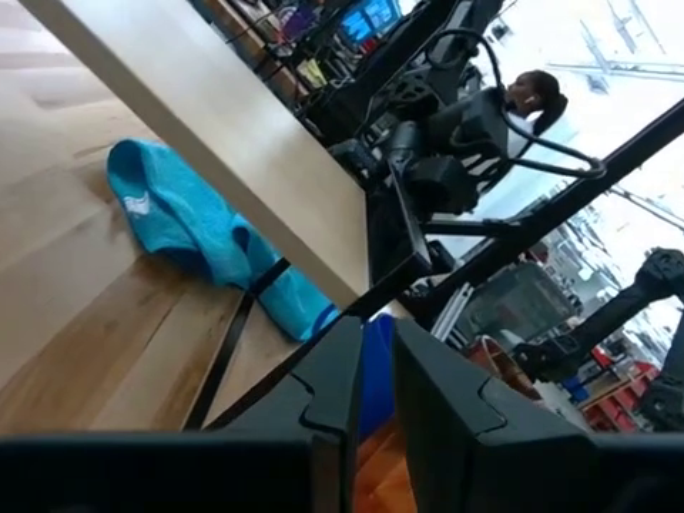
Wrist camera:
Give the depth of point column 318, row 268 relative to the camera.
20.0 centimeters
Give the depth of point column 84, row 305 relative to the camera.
27.4 centimeters
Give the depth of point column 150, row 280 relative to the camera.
33.7 centimeters
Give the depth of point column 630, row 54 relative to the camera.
362.0 centimeters
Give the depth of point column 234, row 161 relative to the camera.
19.6 centimeters
